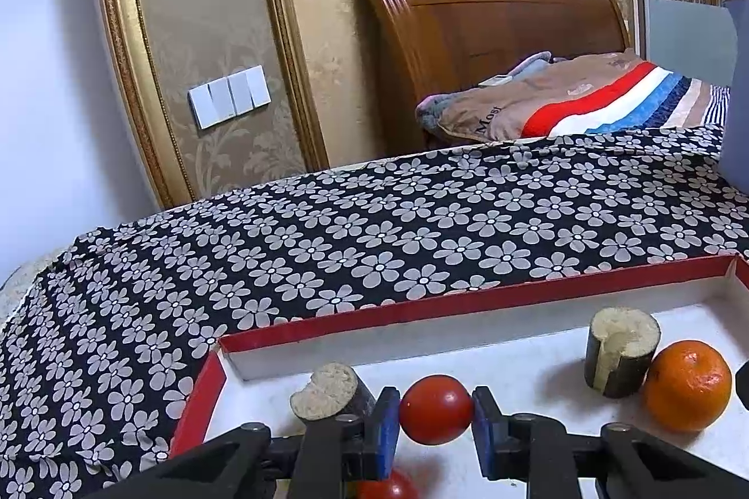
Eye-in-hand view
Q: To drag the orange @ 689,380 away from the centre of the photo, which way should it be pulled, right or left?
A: right
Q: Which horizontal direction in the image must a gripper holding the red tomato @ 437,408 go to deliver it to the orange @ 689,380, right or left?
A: right
